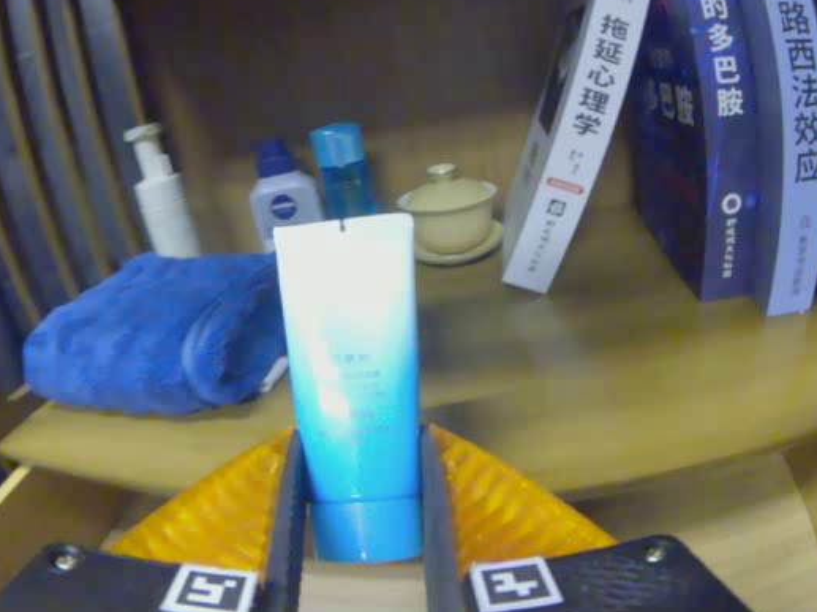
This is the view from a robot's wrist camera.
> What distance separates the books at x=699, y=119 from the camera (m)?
around 0.240 meters
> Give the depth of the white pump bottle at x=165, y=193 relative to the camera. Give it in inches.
around 16.9 inches
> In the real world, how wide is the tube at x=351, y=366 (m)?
around 0.032 meters
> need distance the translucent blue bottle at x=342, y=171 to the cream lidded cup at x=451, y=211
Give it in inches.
around 3.7 inches
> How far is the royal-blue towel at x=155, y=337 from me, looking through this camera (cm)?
around 26.6 centimeters
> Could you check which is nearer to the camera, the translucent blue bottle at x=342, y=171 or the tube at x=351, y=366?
the tube
